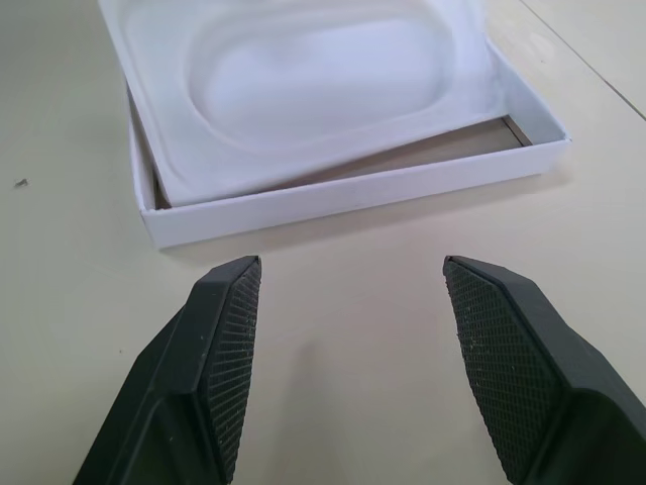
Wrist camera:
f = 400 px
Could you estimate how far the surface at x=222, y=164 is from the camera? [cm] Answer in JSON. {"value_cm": 15.1}
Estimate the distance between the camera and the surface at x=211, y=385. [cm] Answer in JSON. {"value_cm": 6.1}
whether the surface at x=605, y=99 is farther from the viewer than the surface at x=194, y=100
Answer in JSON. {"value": true}
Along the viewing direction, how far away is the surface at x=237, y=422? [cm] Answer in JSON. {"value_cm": 7.5}
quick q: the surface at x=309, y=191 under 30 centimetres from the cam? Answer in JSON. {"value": true}
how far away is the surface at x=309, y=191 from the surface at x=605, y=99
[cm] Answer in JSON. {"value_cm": 19.0}
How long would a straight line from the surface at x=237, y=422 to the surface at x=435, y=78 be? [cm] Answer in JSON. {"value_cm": 17.7}
